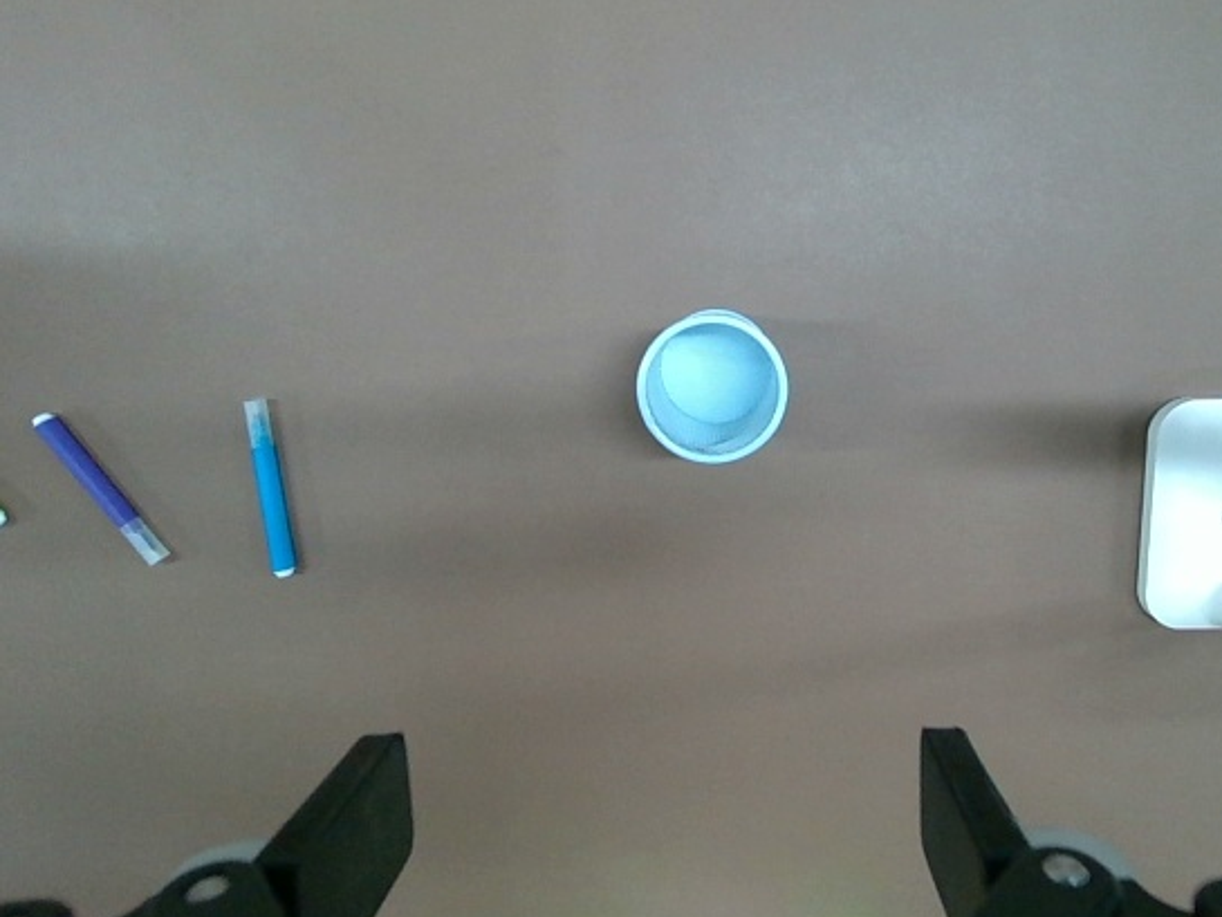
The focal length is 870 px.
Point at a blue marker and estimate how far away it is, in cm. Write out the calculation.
Location: (68, 447)
Edges: (40, 415), (161, 559)
Size in pixels = sqrt((161 - 40)^2 + (559 - 415)^2) = 188 px
True size: about 13.1 cm
Depth = focal length * true size / size in pixels = 870 * 13.1 / 188 = 60.6 cm
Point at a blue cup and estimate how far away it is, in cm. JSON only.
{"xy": [709, 375], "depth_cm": 60.0}
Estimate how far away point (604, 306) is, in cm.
60.5
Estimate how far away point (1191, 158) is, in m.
0.58
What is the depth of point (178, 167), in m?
0.59
